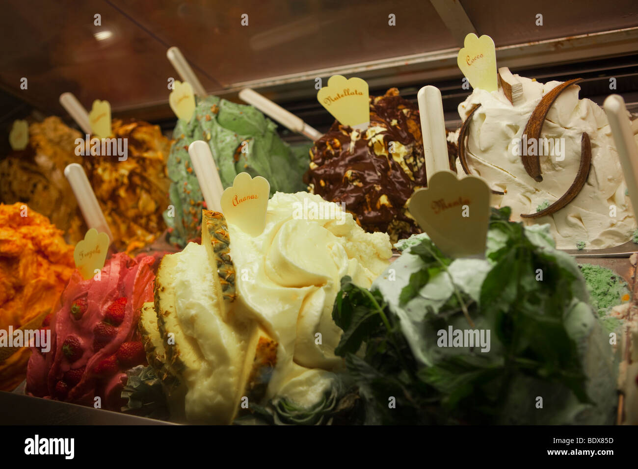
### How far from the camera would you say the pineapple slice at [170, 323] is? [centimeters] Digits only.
61.6

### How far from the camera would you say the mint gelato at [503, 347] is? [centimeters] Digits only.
50.0

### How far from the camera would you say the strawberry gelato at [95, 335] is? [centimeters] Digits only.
68.6

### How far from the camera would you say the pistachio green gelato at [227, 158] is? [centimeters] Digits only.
89.8

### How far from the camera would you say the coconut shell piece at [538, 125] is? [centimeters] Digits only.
70.1

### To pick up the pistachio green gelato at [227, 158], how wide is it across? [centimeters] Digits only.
15.1

